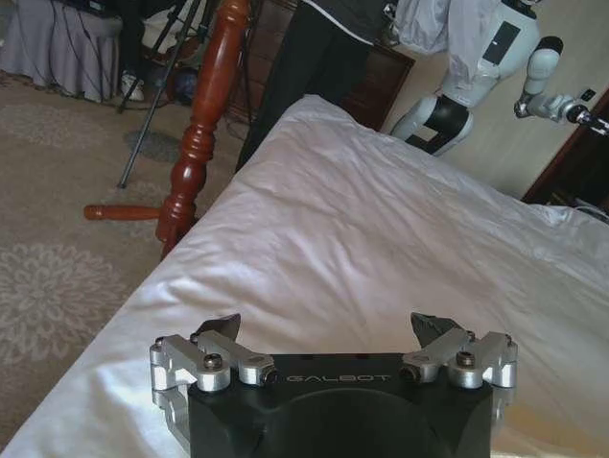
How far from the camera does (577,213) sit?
147.5cm

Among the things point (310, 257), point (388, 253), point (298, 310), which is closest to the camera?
point (298, 310)

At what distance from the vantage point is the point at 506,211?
1.29m

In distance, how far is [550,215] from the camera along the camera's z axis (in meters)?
1.53

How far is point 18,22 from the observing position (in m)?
1.91

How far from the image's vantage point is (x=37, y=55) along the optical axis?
78.09 inches

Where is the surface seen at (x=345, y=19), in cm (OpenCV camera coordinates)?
(13.9, -70.3, 127.0)

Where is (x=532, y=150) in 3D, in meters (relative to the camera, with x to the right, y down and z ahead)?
(2.013, -0.694, 3.303)

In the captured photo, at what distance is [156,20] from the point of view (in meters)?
2.56

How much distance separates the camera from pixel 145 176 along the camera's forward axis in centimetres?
174.5

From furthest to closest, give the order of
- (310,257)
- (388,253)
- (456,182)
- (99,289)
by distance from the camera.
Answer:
(456,182)
(99,289)
(388,253)
(310,257)

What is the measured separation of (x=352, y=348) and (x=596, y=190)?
3.66 metres

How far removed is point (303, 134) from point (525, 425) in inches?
32.09

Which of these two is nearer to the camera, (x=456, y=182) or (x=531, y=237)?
(x=531, y=237)

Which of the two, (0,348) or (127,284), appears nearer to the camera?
(0,348)

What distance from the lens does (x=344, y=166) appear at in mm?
950

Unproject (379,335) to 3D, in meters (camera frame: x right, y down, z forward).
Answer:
(0.095, 0.135, 0.477)

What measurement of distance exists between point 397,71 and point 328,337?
8.814 feet

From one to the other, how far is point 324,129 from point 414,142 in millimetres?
1006

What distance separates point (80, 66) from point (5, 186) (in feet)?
3.53

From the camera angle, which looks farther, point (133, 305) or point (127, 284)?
point (127, 284)

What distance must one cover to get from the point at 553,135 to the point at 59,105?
11.994 feet

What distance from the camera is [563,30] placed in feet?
9.46
